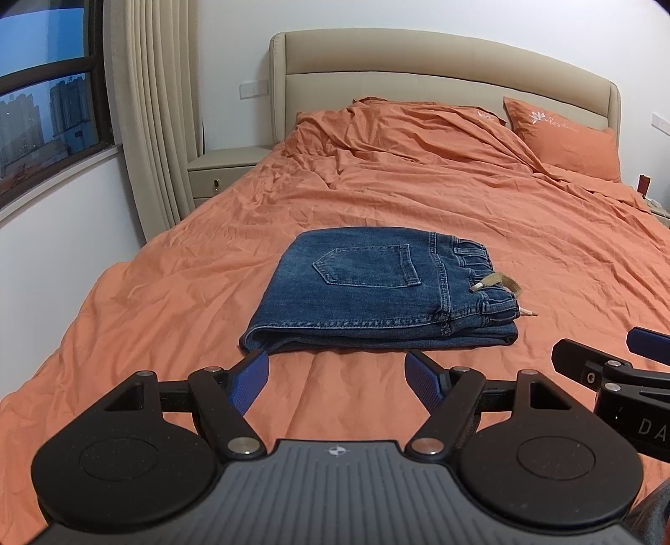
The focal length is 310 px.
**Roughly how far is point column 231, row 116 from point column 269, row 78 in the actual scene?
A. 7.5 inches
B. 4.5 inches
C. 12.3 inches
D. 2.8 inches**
C

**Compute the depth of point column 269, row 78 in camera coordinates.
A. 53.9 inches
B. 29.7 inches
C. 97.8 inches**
A

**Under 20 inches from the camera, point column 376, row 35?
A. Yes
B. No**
B

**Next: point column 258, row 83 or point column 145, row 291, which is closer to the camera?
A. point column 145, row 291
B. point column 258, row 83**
A

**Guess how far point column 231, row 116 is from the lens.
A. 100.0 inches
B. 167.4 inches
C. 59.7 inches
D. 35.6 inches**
C

